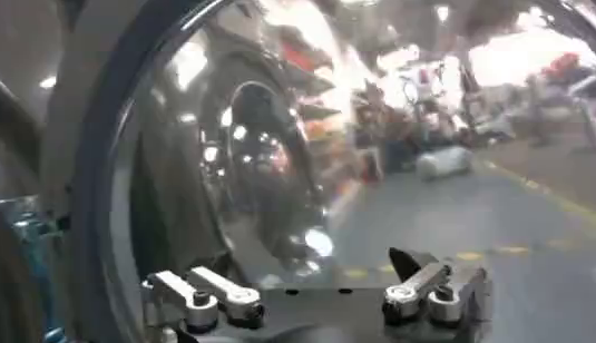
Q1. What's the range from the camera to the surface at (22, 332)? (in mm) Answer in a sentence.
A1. The distance between the lens and the surface at (22, 332) is 299 mm.

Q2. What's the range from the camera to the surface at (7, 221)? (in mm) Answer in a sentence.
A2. The distance between the lens and the surface at (7, 221) is 292 mm.

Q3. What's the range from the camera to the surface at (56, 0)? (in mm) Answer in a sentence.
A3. The distance between the lens and the surface at (56, 0) is 425 mm.

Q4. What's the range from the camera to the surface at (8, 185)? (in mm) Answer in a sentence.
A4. The distance between the lens and the surface at (8, 185) is 299 mm.

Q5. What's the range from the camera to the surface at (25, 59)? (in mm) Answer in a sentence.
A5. The distance between the lens and the surface at (25, 59) is 371 mm.

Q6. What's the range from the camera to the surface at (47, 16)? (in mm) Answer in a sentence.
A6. The distance between the lens and the surface at (47, 16) is 411 mm.

